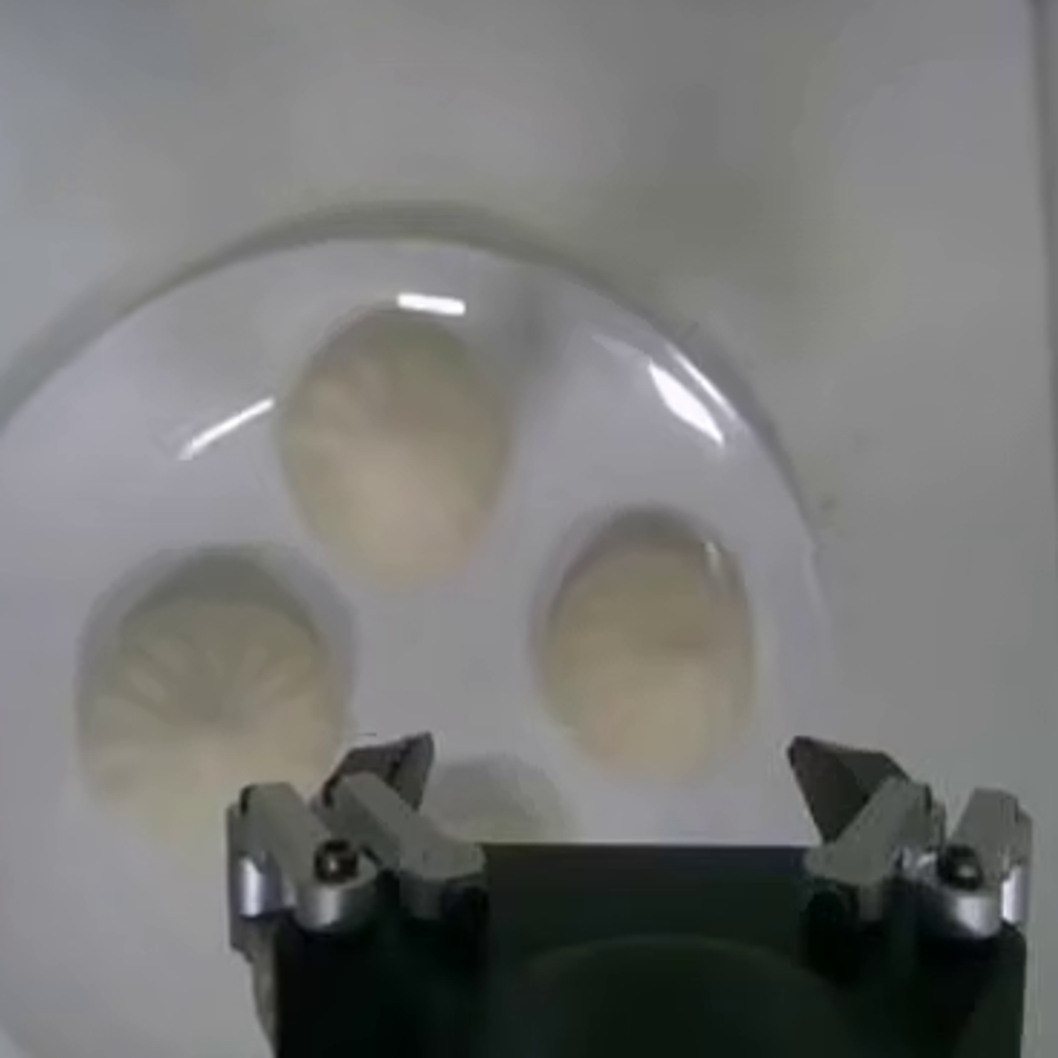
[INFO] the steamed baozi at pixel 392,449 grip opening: 8.6cm
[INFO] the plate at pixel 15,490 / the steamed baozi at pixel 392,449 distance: 11.9cm
